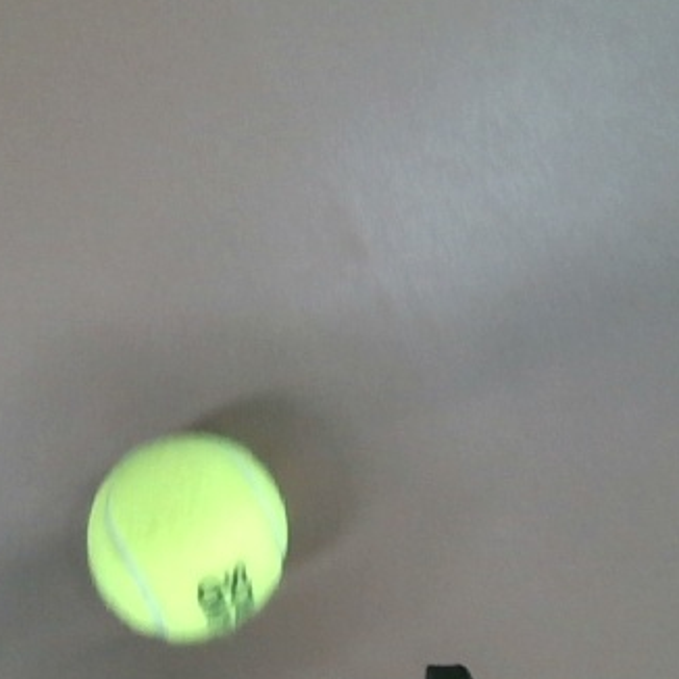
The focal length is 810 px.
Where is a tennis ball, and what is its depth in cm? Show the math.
Location: (188, 521)
Endpoints: (187, 434), (187, 642)
Size in the image = 642 - 434 = 208 px
Physical size: about 6.8 cm
Distance = focal length * physical size / size in the image = 810 * 6.8 / 208 = 26.5 cm
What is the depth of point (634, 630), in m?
0.300
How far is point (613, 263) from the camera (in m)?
0.288
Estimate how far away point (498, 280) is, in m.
0.292
